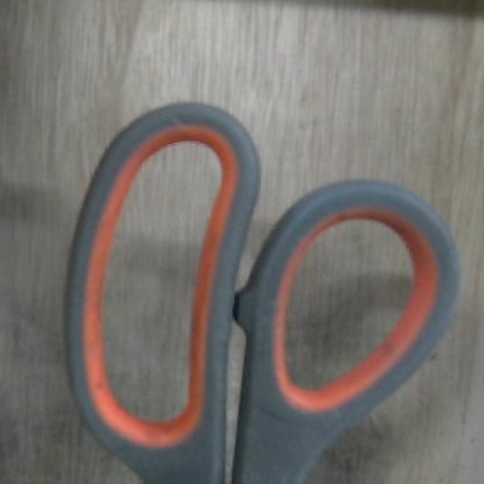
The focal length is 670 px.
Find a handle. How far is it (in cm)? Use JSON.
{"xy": [176, 454], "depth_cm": 14.5}
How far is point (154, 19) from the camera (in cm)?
17.1
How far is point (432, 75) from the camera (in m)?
0.174
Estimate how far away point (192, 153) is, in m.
0.177
